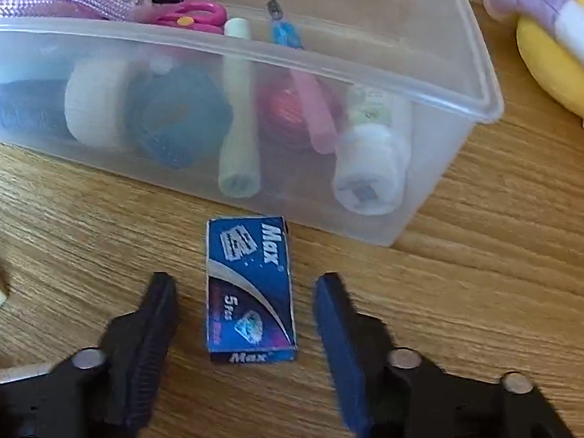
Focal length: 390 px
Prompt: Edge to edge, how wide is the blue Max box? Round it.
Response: 3 cm.

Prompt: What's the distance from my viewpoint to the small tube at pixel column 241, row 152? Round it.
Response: 12 cm.

